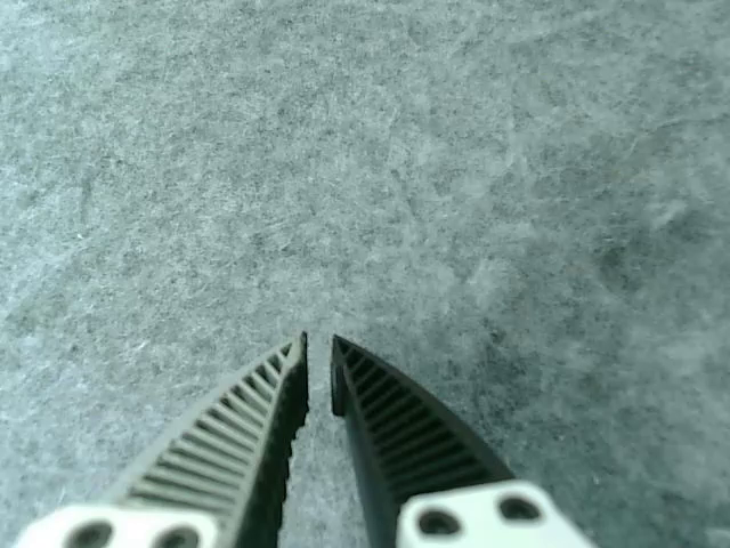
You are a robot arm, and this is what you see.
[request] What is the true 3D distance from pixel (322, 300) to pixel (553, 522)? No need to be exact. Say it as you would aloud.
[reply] five inches
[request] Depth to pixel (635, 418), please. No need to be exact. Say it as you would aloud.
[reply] six inches
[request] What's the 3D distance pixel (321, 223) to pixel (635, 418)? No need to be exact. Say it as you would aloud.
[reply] five inches
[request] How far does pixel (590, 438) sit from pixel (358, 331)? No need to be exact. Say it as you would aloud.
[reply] three inches
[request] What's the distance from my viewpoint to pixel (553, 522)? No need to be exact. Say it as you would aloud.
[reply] three inches
